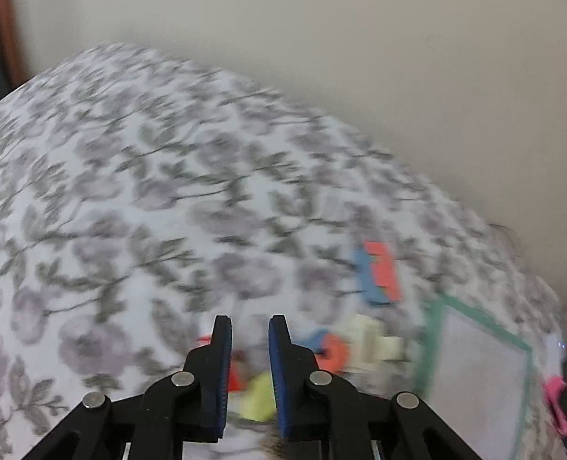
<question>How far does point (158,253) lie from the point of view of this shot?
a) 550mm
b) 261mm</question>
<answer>b</answer>
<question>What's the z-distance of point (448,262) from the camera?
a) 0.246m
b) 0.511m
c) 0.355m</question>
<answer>c</answer>
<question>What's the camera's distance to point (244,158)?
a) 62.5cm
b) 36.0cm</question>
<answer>b</answer>
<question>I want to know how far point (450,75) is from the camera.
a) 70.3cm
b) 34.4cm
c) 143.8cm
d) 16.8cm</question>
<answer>b</answer>
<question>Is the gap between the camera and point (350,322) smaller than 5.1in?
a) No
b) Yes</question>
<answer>a</answer>
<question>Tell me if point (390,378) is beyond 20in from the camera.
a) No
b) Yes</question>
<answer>a</answer>
